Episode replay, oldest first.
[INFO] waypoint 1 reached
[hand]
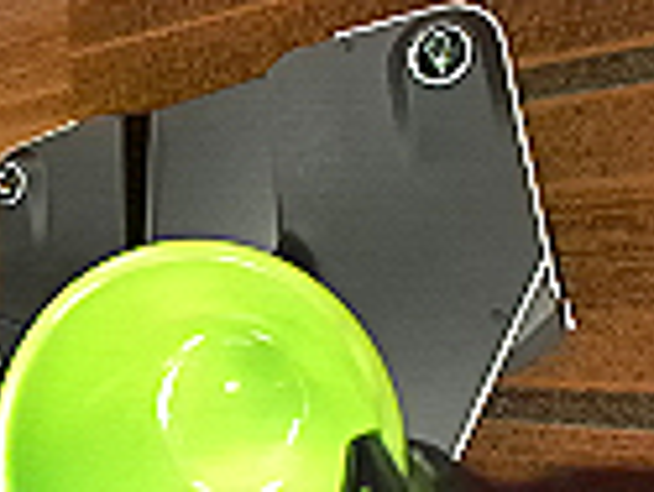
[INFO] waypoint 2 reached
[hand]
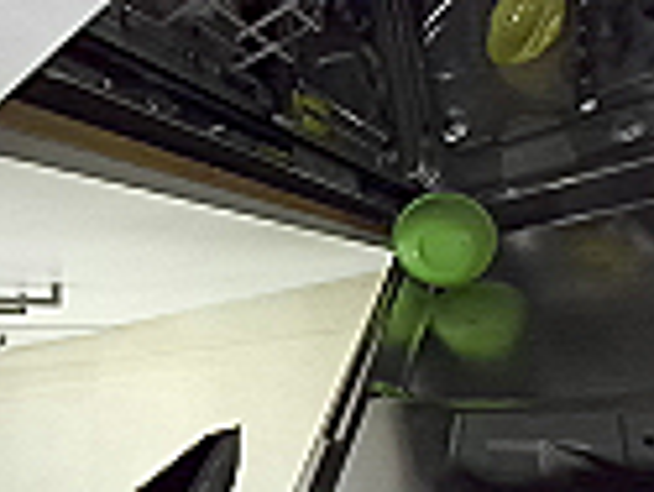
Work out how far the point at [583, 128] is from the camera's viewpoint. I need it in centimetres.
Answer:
67.5 cm
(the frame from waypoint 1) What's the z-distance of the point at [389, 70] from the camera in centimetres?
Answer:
42.8 cm
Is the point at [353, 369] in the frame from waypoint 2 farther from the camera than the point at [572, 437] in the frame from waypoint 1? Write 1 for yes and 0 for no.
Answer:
0
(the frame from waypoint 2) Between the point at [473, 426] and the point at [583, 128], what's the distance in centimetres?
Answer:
52.6 cm
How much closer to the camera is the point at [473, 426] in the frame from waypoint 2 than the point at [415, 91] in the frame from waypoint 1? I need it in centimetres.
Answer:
9.5 cm
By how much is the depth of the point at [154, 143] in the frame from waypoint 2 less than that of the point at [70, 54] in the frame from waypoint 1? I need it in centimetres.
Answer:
53.5 cm
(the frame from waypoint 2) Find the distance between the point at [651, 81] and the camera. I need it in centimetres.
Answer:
64.0 cm
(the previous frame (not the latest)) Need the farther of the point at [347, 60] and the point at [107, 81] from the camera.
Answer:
the point at [107, 81]
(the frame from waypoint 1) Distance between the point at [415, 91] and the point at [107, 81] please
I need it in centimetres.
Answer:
69.3 cm
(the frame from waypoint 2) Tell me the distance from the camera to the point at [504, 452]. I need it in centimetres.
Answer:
29.7 cm
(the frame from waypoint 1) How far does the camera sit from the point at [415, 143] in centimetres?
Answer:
41.8 cm
